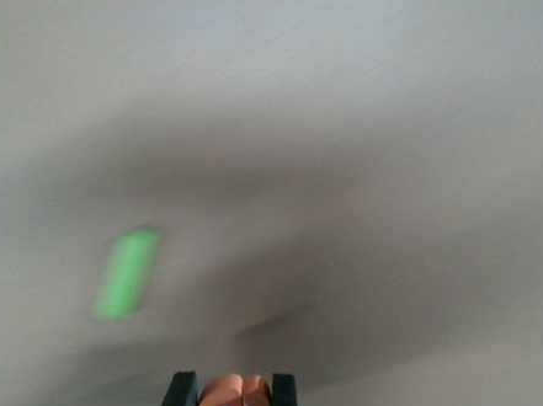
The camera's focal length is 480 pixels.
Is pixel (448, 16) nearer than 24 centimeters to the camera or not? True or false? true
